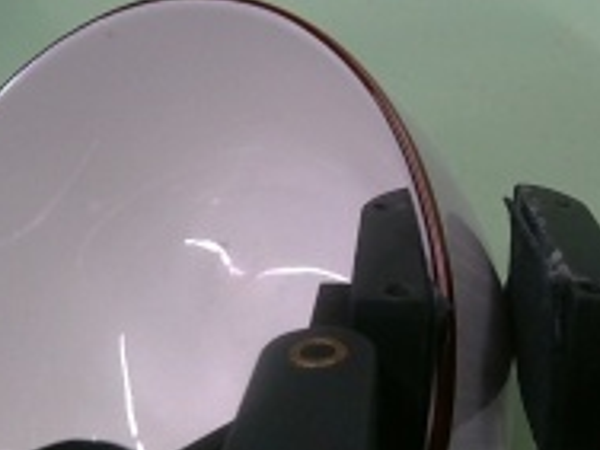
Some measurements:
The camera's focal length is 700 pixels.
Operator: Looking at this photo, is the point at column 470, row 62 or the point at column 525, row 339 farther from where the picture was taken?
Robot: The point at column 470, row 62
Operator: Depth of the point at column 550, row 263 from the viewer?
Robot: About 8.1 centimetres
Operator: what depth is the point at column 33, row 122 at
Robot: About 16.5 centimetres
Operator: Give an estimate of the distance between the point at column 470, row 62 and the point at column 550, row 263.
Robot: About 8.5 centimetres
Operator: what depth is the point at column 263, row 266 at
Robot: About 16.9 centimetres
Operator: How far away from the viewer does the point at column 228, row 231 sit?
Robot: About 17.1 centimetres
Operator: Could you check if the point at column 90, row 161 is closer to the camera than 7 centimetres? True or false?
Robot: False
